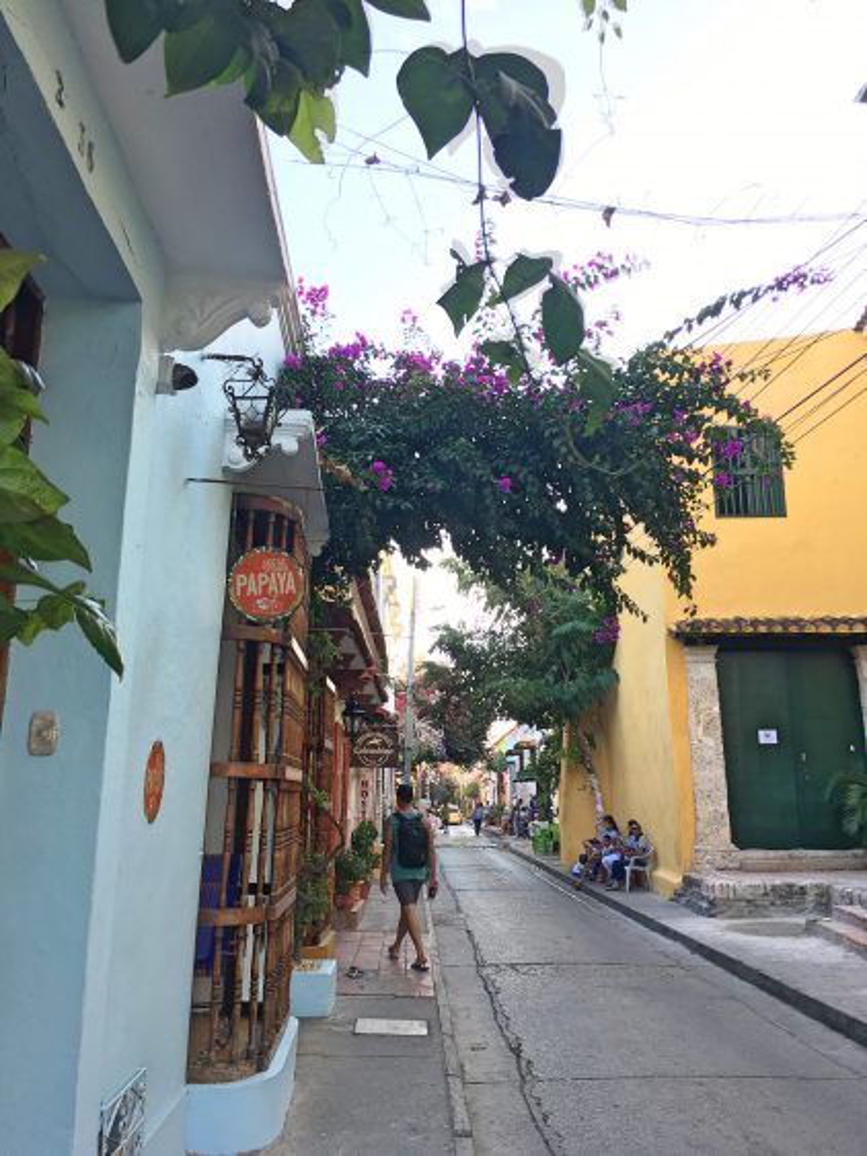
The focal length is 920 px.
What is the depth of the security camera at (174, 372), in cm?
332.0
